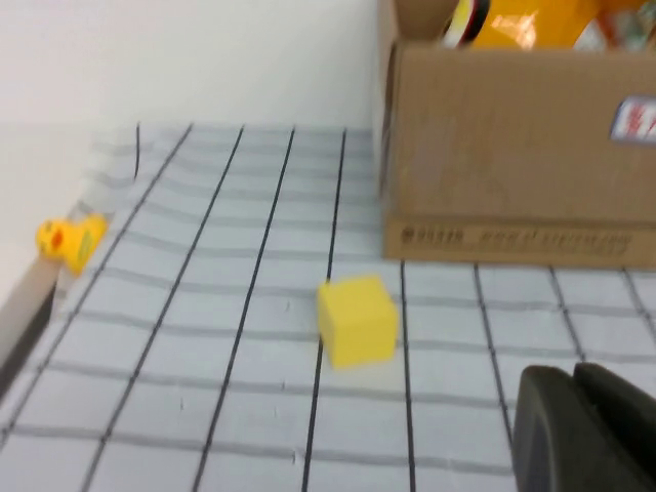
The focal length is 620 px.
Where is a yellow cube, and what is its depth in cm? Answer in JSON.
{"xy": [359, 317], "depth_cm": 32.8}
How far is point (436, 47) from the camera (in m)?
0.33
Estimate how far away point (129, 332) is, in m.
0.37
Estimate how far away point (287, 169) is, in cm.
54.0
